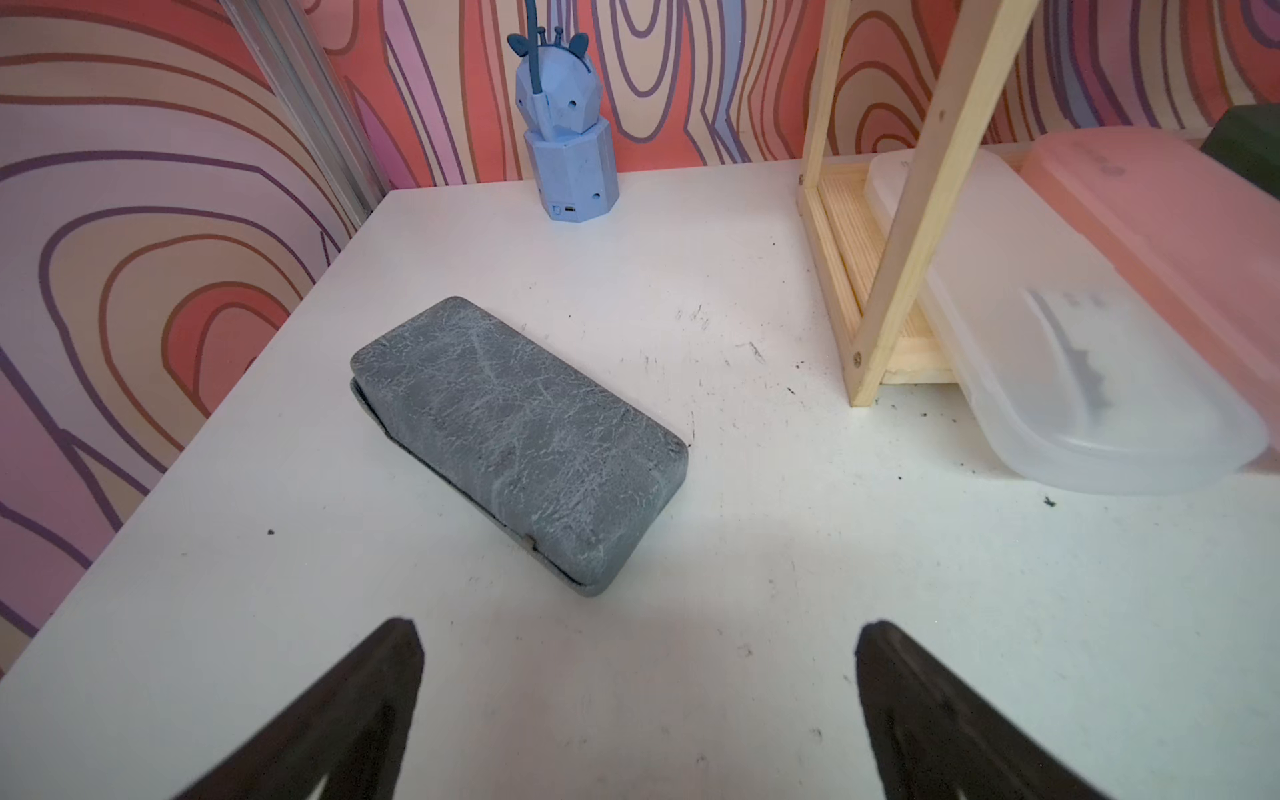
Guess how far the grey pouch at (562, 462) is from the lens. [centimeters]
Roughly 17.5 centimeters from the viewpoint.
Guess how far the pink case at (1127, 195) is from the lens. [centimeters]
Roughly 22.4 centimeters from the viewpoint.
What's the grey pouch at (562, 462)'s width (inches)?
It measures about 2.7 inches.
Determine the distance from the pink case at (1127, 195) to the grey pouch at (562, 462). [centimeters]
Best guess: 30.3 centimeters.
